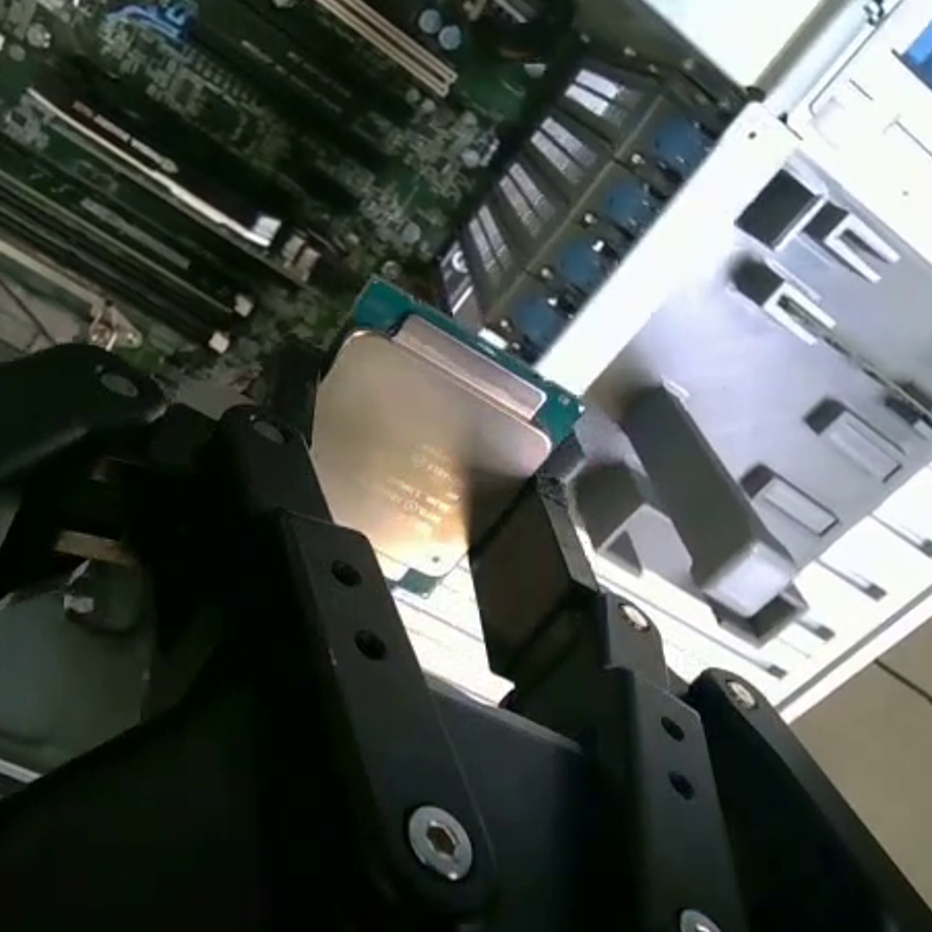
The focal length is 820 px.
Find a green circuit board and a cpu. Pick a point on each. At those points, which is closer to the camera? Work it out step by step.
Green circuit board: pixel (244, 106), depth: about 32.8 cm
Cpu: pixel (428, 470), depth: about 14.7 cm
Compare the depths: 14.7 < 32.8
Closer to the camera: cpu
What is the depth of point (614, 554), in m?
0.422
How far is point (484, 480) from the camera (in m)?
0.147
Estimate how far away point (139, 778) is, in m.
0.066
